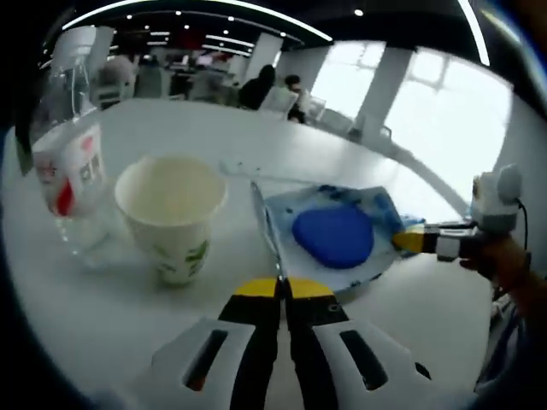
Query: How far into the scene is the spot at pixel (395,254), counting from the camera? Round it. Spell it out.
Result: Eighteen centimetres.
Query: How far is the spot at pixel (421,137) from me, looking through this camera? Round it. Spell it out.
Result: One hundred sixty-eight centimetres.
Query: distance camera the spot at pixel (337,218)
Round it. Spell it out.
Result: Nineteen centimetres.
Query: which is deeper the spot at pixel (327,230) or the spot at pixel (318,90)
Result: The spot at pixel (318,90).
